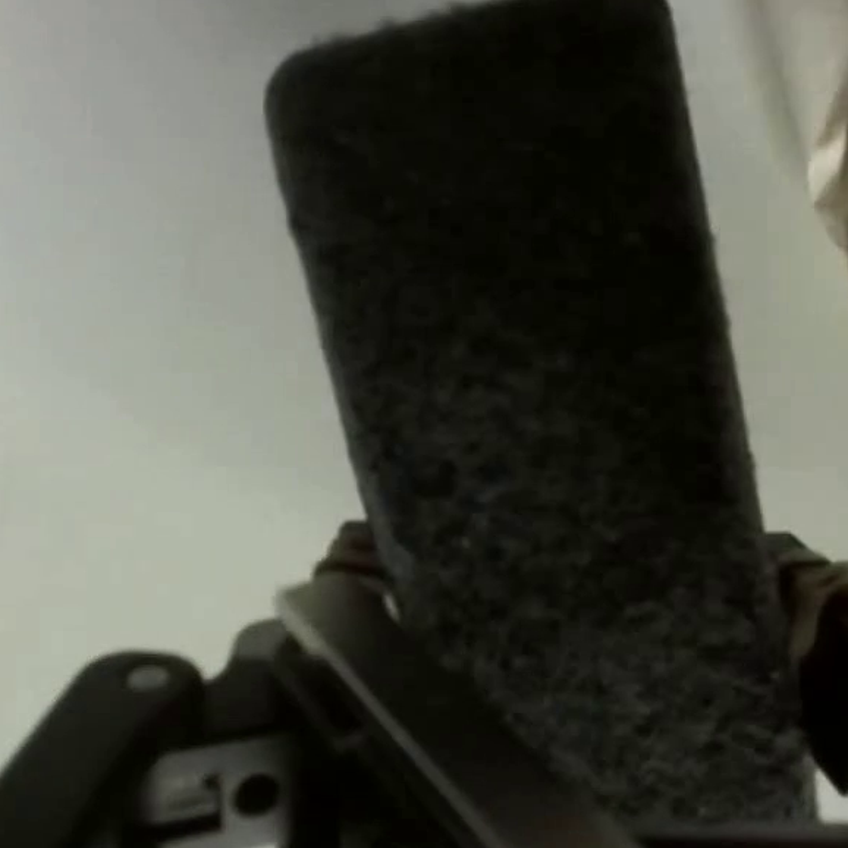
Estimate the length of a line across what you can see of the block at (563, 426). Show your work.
True size ≈ 5.0 cm
Endpoints: (353, 466), (739, 393)
Size in pixels = √((739 − 353)² + (466 − 393)²) = 393 px
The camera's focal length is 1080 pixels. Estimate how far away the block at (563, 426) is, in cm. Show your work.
Distance from the camera = focal length × true size / size in pixels = 1080 × 5.0 / 393 = 13.7 cm
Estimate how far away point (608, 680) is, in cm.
14.0
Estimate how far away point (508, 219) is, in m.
0.130
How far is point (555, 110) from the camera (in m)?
0.127
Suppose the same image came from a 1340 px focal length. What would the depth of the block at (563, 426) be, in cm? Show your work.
Distance from the camera = focal length × true size / size in pixels = 1340 × 5.0 / 393 = 17.0 cm
